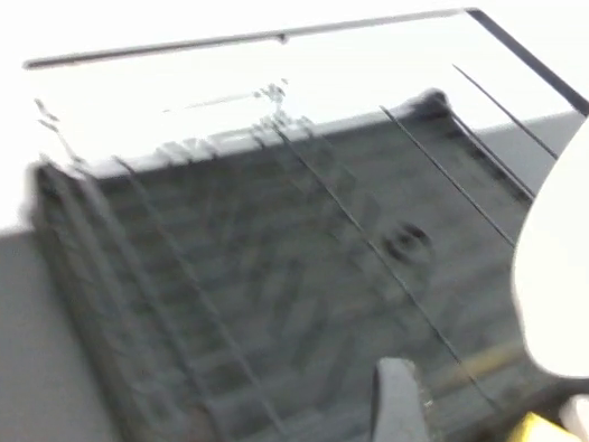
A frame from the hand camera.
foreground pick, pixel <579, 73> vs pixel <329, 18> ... pixel <329, 18>
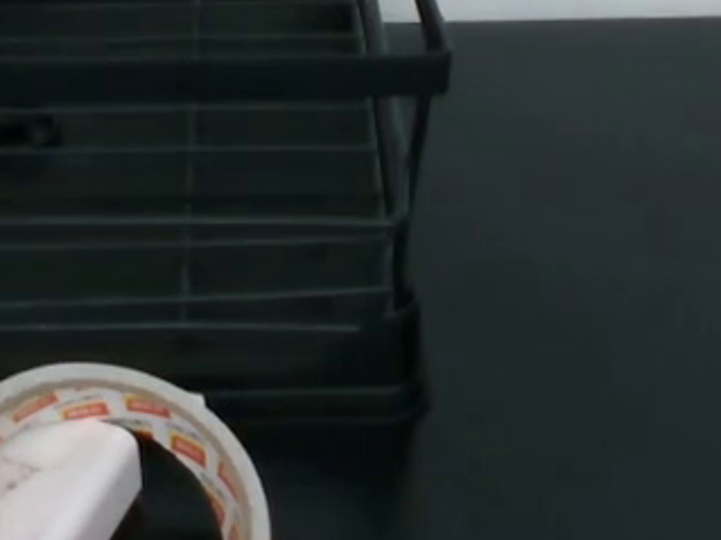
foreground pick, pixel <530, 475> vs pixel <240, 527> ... pixel <240, 527>
